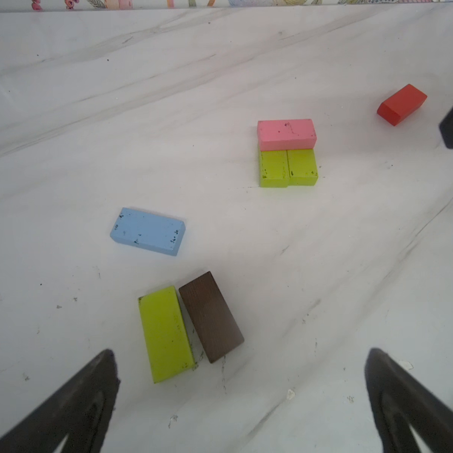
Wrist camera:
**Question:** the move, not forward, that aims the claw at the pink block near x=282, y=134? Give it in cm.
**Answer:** Right: 4.6cm; up: 4.3cm

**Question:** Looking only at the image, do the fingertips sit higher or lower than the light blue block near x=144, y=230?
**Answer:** Lower

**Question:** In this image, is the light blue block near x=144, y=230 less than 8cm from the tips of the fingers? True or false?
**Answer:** False

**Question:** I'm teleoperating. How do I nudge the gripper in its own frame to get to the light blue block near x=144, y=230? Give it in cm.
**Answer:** Left: 8.7cm; down: 2.4cm; forward: 14.3cm

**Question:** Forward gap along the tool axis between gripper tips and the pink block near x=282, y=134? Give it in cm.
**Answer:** 21.6cm

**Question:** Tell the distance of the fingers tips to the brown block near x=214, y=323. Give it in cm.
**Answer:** 11.0cm

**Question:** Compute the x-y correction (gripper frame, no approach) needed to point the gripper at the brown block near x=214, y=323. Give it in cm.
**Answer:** Left: 2.0cm; down: 6.9cm

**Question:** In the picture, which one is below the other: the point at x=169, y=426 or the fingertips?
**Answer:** The point at x=169, y=426

